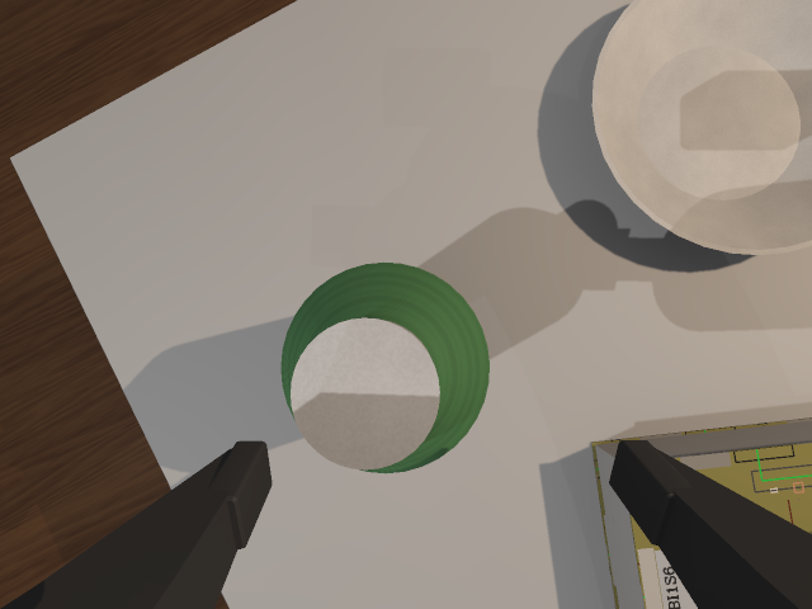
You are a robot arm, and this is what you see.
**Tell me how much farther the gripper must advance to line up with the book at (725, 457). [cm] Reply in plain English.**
Measured along the approach axis, the fingertips are short of the book at (725, 457) by 7.8 cm.

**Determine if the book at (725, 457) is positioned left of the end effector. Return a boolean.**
false

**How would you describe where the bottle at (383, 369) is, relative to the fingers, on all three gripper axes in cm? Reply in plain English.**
To bring the fingertips to the bottle at (383, 369), the gripper must move 1.3 cm to the left, 2.4 cm up and 0.1 cm back.

